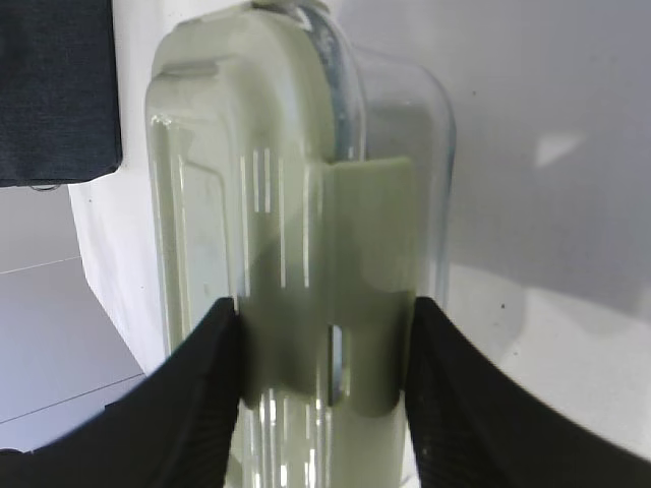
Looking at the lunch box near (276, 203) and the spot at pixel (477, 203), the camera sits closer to the lunch box near (276, 203).
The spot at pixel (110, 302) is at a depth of 70.7cm.
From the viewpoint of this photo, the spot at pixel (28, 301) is 141.1cm away.
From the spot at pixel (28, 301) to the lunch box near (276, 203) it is 156.8cm.
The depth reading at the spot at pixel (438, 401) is 8.6cm.
